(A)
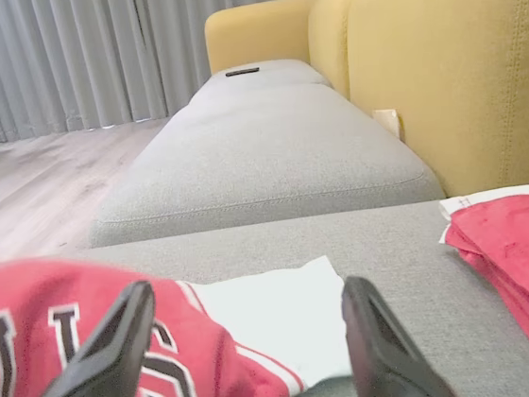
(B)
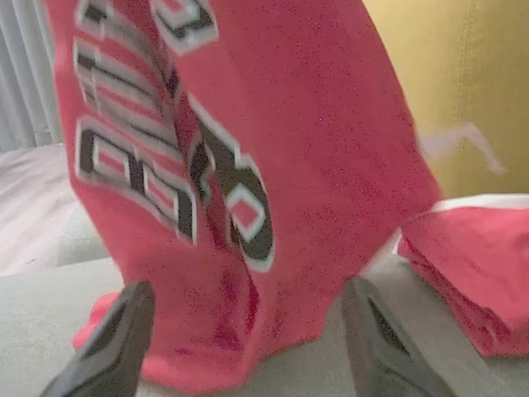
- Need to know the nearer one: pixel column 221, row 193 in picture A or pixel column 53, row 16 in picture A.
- pixel column 221, row 193 in picture A
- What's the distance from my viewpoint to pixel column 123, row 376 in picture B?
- 3.2 in
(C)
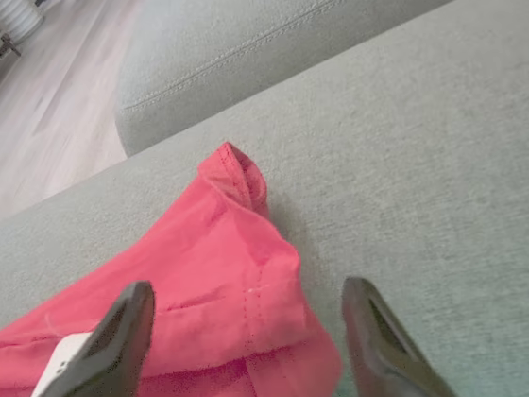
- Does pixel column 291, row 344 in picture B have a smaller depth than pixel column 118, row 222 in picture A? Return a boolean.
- true
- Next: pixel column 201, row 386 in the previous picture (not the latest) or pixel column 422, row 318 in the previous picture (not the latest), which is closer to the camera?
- pixel column 201, row 386 in the previous picture (not the latest)
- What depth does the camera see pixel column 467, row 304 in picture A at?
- 11.8 in
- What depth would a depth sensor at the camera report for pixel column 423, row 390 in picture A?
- 2.9 in
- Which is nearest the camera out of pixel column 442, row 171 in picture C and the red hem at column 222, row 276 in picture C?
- the red hem at column 222, row 276 in picture C
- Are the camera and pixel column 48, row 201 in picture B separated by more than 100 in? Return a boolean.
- false
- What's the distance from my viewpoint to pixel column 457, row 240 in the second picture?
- 12.7 in
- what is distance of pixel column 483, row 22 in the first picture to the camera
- 24.4 in
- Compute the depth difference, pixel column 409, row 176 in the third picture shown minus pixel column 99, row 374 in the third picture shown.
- 4.9 in
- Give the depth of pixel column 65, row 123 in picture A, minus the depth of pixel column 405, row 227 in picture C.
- 148.9 in
